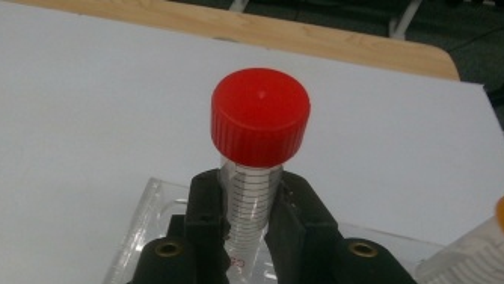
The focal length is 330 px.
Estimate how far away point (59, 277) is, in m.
0.181
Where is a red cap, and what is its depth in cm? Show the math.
Position in the image: (260, 97)
Endpoints: (261, 68), (261, 166)
Size in the image = 166 - 68 = 98 px
Physical size: about 1.8 cm
Depth = focal length * physical size / size in the image = 330 * 1.8 / 98 = 6.1 cm
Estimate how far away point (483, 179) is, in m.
0.234
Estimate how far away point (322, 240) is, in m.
0.072
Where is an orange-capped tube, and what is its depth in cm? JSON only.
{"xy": [486, 260], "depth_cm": 9.1}
